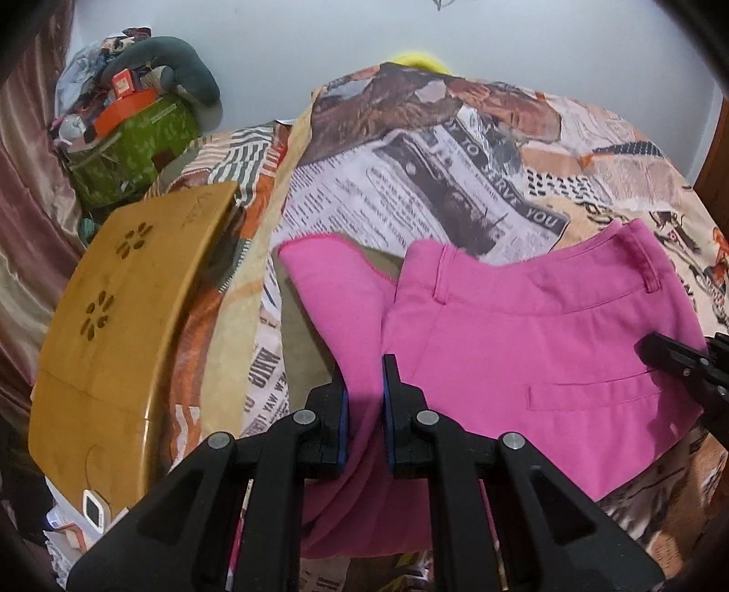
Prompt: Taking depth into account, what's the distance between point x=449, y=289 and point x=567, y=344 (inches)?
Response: 3.2 inches

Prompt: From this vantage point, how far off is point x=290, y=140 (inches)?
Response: 15.5 inches

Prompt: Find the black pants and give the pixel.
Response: I can't see the black pants here.

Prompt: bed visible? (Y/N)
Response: Y

